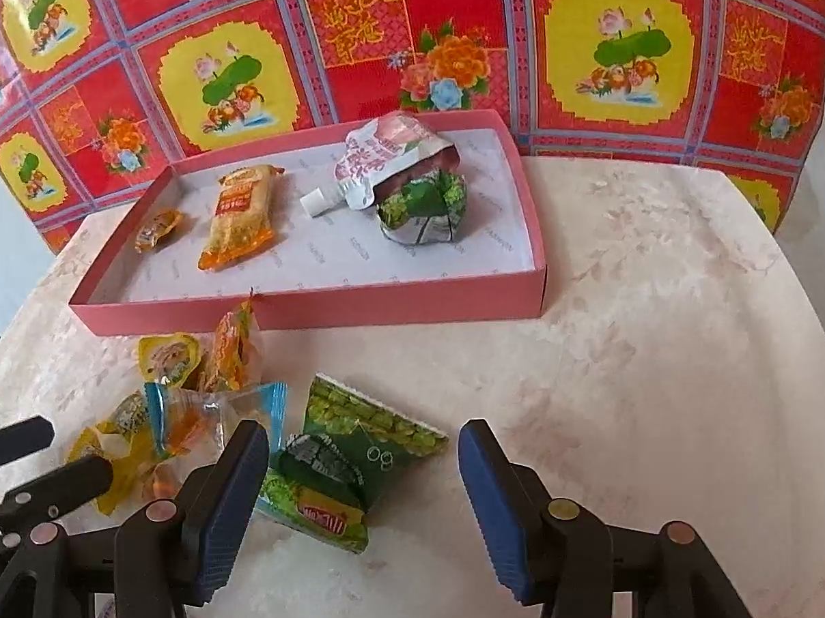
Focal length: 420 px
Which of the green snack pack seen at [321, 486] and the pink box is the camera farther from?
The pink box
I need the width of the green snack packet seen at [427, 211].
Roughly 1.8 in
How far does the green snack pack seen at [321, 486] sit from the green snack packet seen at [427, 211]?
Roughly 5.5 in
